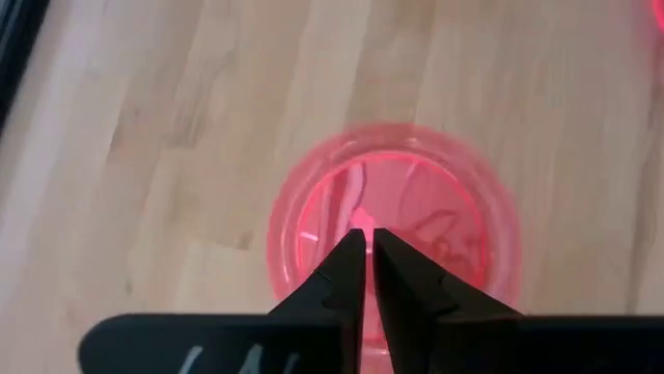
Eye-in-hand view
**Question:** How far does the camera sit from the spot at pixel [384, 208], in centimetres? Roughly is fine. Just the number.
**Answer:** 23

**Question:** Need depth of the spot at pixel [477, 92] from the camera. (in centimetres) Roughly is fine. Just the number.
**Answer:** 23

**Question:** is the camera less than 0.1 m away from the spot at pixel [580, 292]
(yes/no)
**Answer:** No

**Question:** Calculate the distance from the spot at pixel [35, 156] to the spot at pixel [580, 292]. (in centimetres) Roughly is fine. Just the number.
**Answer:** 42

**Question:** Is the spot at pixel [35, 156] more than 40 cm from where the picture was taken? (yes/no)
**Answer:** No

